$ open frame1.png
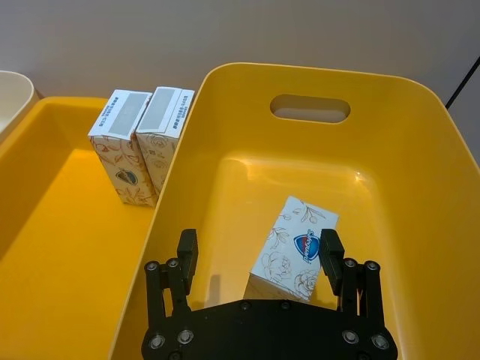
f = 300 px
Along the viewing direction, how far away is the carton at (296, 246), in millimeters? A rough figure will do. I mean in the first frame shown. 172
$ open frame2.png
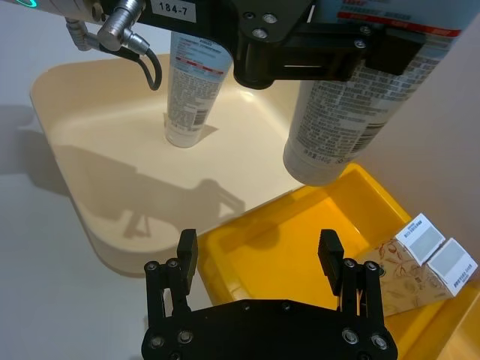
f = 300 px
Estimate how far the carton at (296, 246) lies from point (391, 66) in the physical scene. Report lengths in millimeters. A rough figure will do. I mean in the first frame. 193
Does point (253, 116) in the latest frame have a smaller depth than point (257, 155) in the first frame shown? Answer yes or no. no
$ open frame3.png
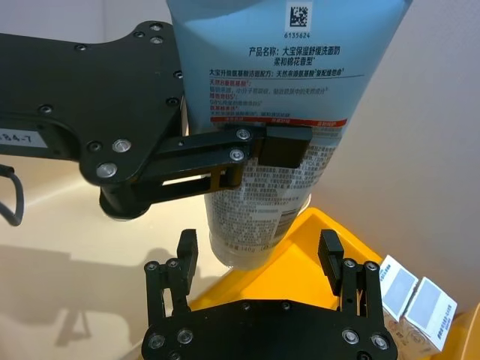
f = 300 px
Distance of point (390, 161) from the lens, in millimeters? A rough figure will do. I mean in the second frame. 378
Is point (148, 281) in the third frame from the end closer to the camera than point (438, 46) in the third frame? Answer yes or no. yes
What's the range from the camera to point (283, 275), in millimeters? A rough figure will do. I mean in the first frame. 162
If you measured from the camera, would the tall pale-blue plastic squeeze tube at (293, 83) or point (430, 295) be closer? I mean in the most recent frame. tall pale-blue plastic squeeze tube at (293, 83)
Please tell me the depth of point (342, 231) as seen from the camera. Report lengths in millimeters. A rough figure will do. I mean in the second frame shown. 402
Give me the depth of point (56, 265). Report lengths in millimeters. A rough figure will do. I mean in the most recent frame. 311
